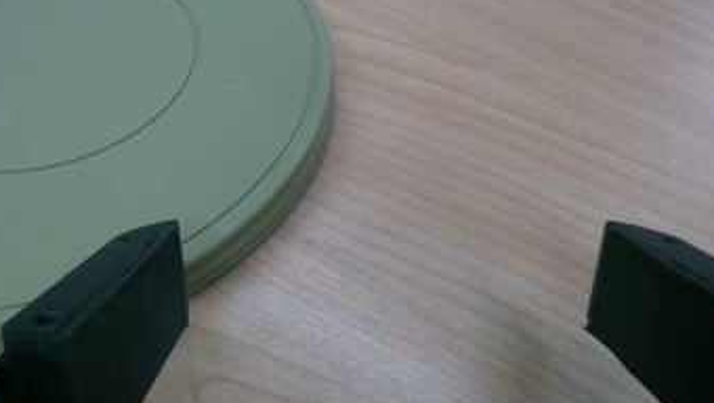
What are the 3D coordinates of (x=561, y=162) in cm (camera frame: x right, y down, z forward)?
(6.4, -1.2, 14.4)

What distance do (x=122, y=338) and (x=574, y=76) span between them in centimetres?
16.4

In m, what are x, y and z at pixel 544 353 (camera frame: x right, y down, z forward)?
(0.046, 0.037, 0.112)

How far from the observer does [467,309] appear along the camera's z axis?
0.116 m

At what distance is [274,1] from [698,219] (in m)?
0.147

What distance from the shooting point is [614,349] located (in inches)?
3.31

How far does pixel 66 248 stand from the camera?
0.288 feet

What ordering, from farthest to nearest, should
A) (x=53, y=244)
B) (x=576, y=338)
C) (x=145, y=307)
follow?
(x=576, y=338) > (x=53, y=244) > (x=145, y=307)

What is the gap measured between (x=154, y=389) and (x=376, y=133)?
9.2 centimetres

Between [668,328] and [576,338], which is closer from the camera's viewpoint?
[668,328]

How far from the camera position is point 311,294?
114mm

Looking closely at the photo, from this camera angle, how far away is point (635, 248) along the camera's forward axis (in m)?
0.079

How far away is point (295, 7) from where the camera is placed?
5.77 inches

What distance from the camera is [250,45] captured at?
0.451 feet

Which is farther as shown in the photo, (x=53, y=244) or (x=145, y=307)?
(x=53, y=244)

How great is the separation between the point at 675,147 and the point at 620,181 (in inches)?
1.09

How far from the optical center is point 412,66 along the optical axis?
16.1 cm

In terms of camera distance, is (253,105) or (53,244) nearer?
(53,244)

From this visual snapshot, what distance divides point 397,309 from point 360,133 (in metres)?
0.057

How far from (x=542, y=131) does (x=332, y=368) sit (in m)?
0.101

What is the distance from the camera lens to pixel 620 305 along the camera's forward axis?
0.270 ft

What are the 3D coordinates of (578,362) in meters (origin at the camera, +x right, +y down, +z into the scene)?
(0.054, 0.039, 0.111)

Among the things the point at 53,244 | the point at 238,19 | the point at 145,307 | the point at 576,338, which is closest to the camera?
the point at 145,307
